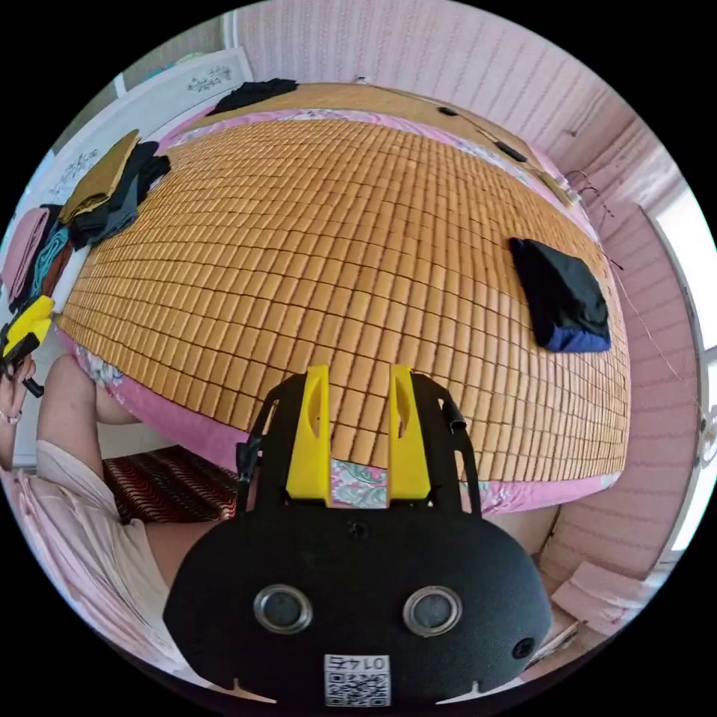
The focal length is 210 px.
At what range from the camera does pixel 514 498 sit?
270 millimetres

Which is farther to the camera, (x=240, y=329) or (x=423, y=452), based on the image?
(x=240, y=329)

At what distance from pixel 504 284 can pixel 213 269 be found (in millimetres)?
525

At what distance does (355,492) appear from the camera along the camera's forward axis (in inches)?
10.47

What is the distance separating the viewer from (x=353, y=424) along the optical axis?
0.866ft

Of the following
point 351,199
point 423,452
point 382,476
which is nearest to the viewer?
point 423,452

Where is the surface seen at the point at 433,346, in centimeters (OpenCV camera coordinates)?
(10.5, -2.9, 29.1)

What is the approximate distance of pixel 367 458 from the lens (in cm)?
26.0

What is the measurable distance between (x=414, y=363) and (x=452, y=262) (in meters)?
0.202

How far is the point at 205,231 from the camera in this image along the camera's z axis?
11.55 inches

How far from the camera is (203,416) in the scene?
246 mm

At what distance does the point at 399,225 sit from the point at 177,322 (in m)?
0.419

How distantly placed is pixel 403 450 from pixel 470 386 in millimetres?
263

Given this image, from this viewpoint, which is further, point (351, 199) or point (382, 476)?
point (351, 199)

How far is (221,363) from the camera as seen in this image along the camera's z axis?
0.260m

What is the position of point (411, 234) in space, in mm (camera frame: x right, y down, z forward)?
(92, -236, 325)

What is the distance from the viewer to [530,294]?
314mm

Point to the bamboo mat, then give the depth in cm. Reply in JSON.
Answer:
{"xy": [351, 246], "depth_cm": 30.8}

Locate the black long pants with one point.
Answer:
(562,293)
